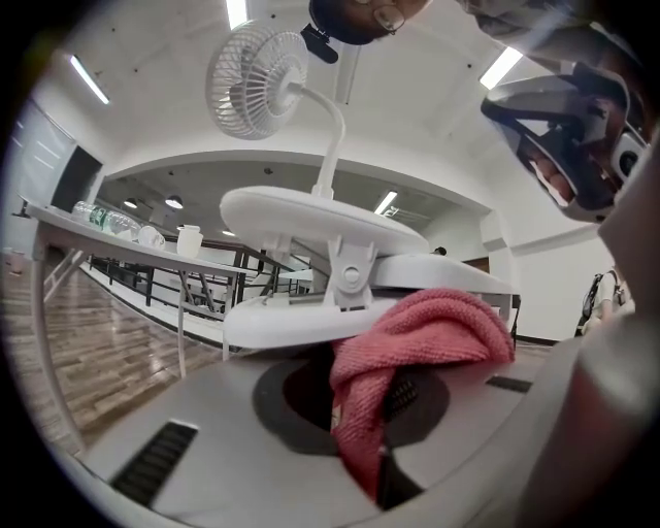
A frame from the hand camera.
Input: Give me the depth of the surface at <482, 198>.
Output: It's 187 centimetres away.
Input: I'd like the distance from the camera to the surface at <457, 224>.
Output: 292 centimetres.
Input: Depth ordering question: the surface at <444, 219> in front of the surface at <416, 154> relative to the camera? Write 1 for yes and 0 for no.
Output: 0
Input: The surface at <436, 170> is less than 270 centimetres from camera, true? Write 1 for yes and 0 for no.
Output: 1
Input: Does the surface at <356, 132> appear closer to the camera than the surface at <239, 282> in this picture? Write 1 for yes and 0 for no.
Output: 0
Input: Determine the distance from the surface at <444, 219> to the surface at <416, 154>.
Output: The distance is about 218 centimetres.
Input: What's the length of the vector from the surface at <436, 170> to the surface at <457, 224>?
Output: It comes to 172 centimetres.
